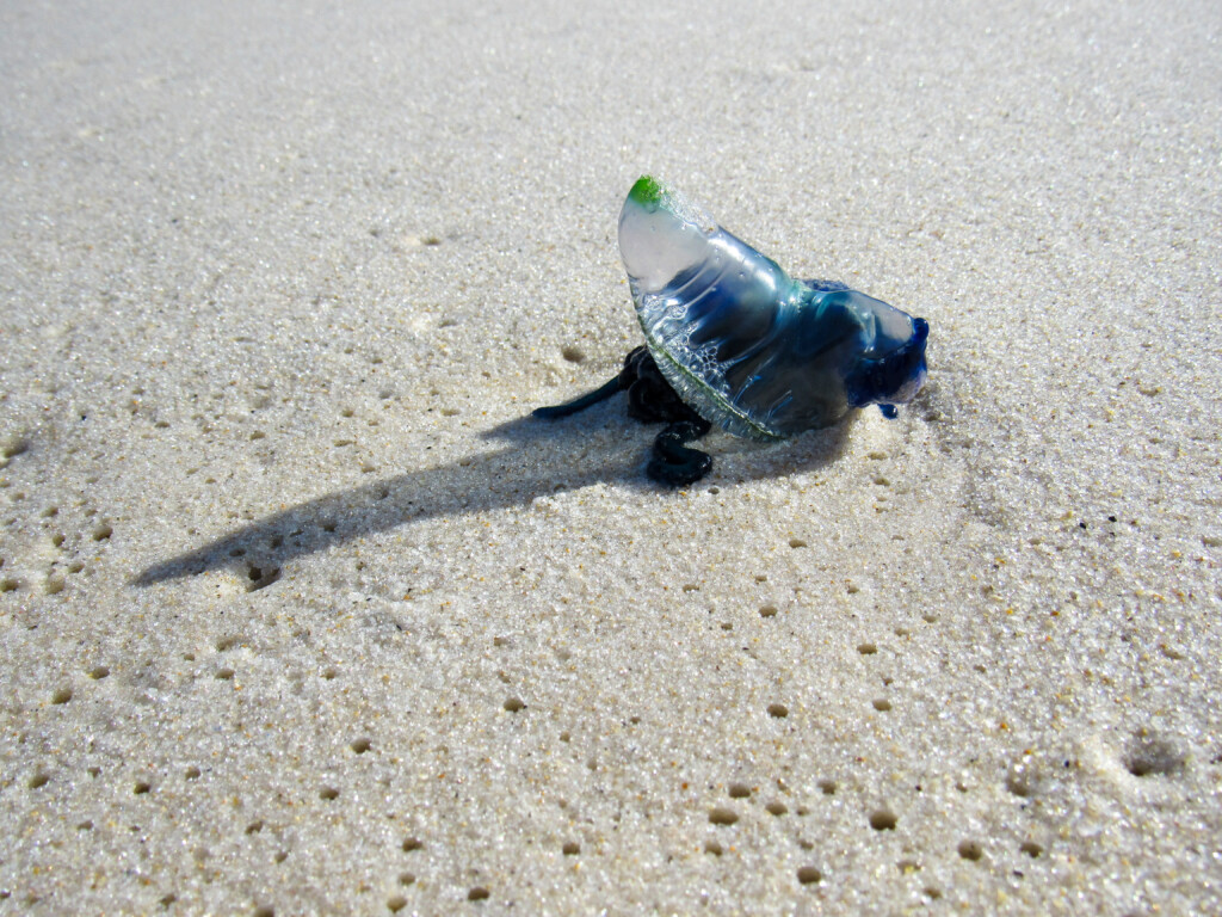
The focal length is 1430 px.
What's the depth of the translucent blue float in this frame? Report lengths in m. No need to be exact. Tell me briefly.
That's 0.21 meters.
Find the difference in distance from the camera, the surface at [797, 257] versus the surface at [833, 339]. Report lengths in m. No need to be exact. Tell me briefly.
0.05 meters, approximately.
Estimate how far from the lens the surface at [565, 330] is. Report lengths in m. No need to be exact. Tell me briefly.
About 0.25 meters.
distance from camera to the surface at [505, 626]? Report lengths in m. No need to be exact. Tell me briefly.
Approximately 0.19 meters.
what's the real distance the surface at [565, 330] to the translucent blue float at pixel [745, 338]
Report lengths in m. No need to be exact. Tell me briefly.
The distance is about 0.05 meters.
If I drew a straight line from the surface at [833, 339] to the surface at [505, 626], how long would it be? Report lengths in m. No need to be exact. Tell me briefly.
About 0.06 meters.
